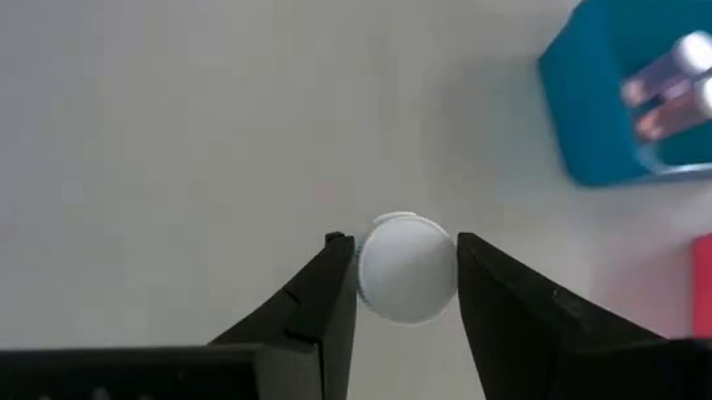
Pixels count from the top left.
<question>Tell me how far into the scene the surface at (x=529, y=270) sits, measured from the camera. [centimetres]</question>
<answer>8 centimetres</answer>
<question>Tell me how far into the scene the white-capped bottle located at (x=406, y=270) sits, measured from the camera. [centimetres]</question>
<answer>10 centimetres</answer>
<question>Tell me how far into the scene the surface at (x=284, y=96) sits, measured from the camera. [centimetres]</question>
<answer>26 centimetres</answer>
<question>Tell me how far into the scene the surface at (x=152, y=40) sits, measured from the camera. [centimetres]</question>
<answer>25 centimetres</answer>
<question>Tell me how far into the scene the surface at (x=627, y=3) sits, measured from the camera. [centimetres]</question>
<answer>27 centimetres</answer>
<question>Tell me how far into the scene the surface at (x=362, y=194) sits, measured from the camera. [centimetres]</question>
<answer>25 centimetres</answer>
